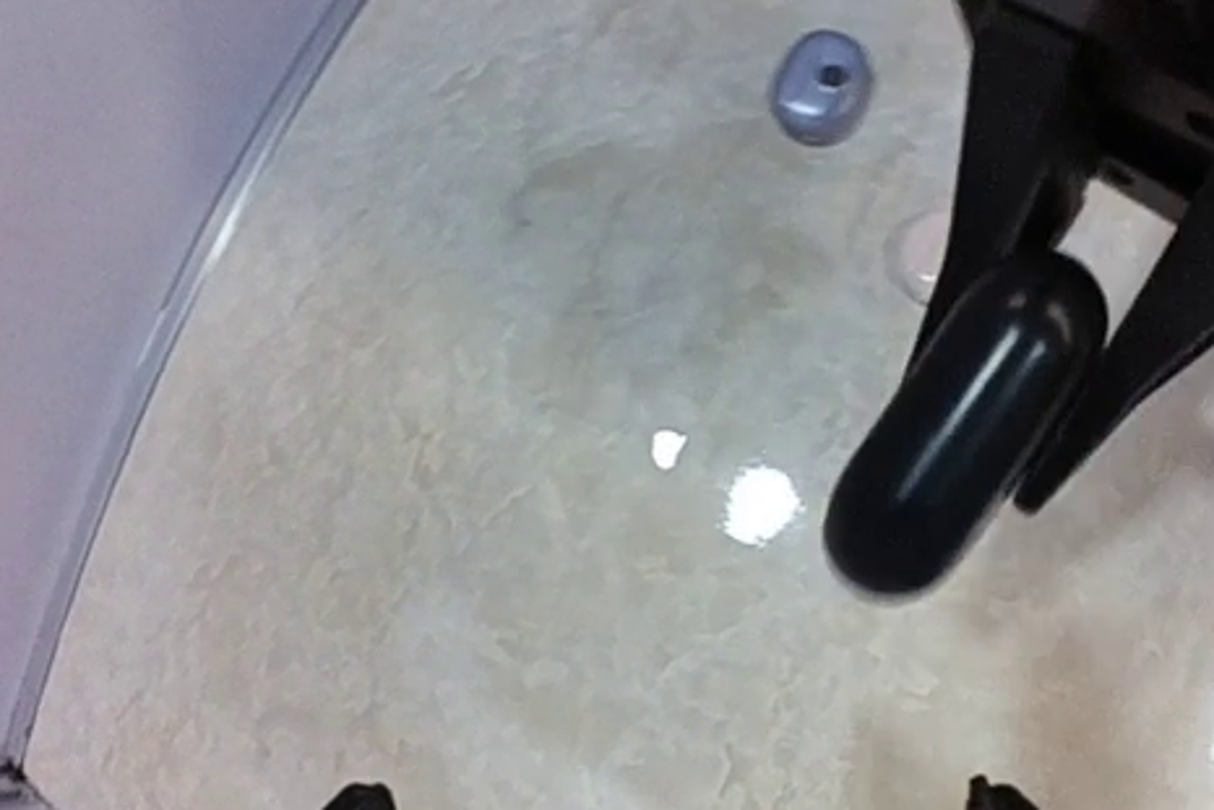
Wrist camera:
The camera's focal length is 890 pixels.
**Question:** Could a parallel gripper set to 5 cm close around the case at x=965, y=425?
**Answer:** Yes

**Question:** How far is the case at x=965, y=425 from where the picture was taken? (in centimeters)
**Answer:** 13.1 cm

